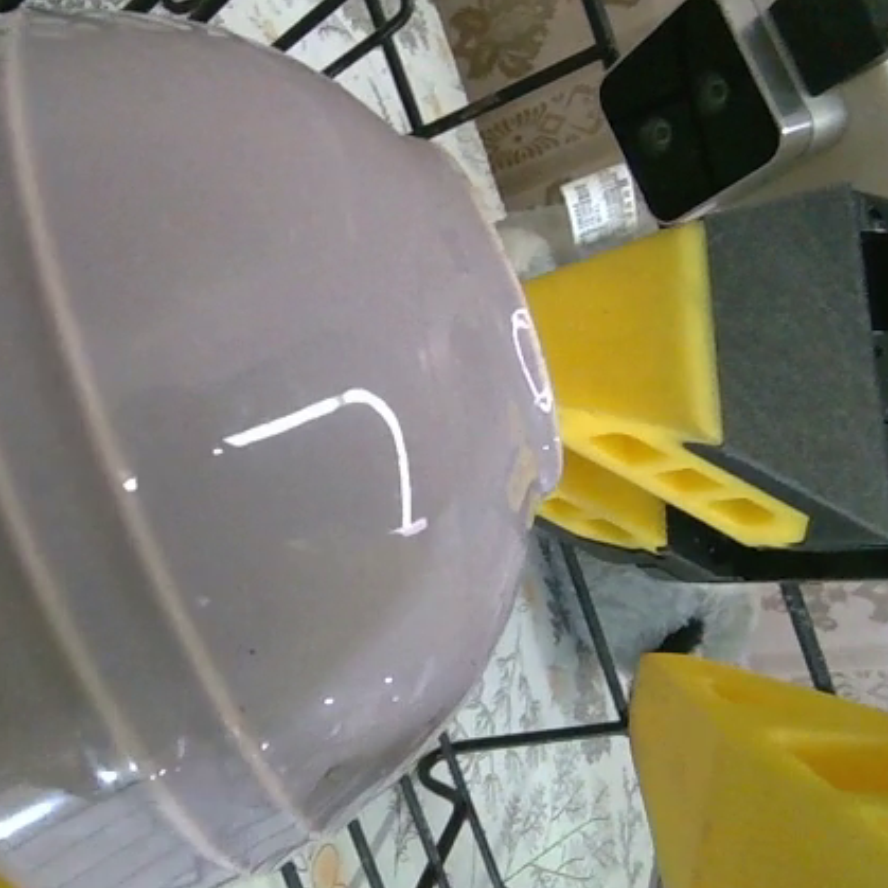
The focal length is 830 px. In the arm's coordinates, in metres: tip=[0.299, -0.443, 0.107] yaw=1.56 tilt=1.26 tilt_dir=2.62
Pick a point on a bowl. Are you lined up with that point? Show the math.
Bowl: at (151, 441)
Where the gripper would land, going straight down: (341, 701)
Gap right in the image ≈ -0.043 m
Gap up in the image ≈ 0.012 m
Image right, in the arm's axes = (cos(yaw), sin(yaw)) = (cos(1.56), sin(1.56)) = (0.011, 1.000)
Image up, in the arm's axes = (-sin(yaw), cos(yaw)) = (-1.000, 0.011)
Move = gap right * image right + gap up * image up = -0.043 * (0.011, 1.000) + 0.012 * (-1.000, 0.011) = (-0.012, -0.043) m
New position = tip + move = (0.299, -0.443) + (-0.012, -0.043) = (0.287, -0.486) m
Distance to move = sqrt((-0.012)^2 + (-0.043)^2) = 0.045 m
Lined up (within 0.02 m)? 0.045 >= 0.02, so no
